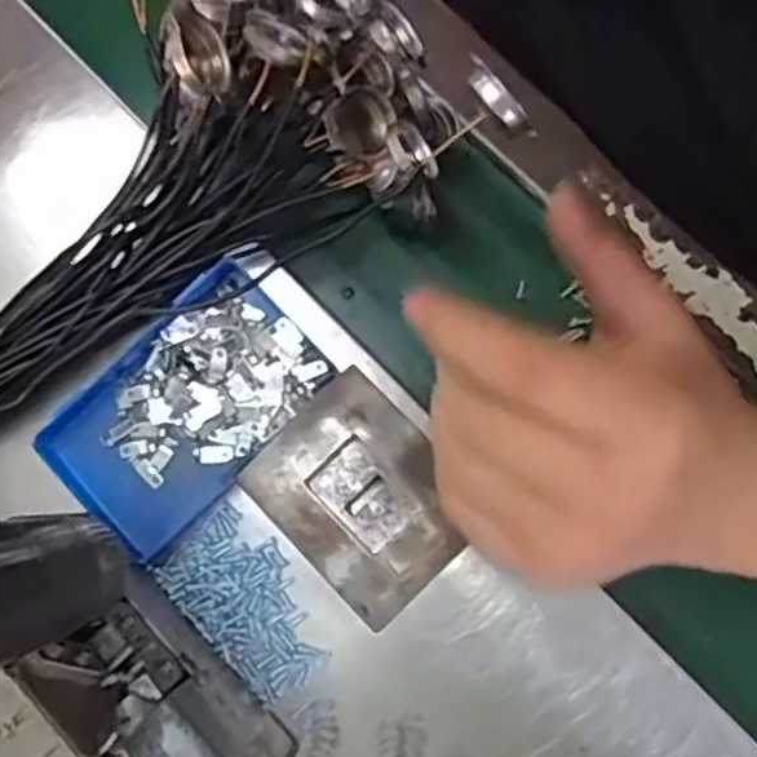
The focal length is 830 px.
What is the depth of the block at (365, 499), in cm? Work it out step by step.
Edges: (289, 421), (438, 573)
Real size ~ 8.3 cm
Apparent size = sqrt((438 - 289)**2 + (573 - 421)**2) = 213 px
Distance = focal length * real size / apparent size = 830 * 8.3 / 213 = 32.3 cm
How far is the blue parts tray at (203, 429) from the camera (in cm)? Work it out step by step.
Edges: (84, 507), (285, 314)
Real size ~ 11.6 cm
Apparent size = sqrt((285 - 84)**2 + (507 - 314)**2) = 279 px
Distance = focal length * real size / apparent size = 830 * 11.6 / 279 = 34.5 cm
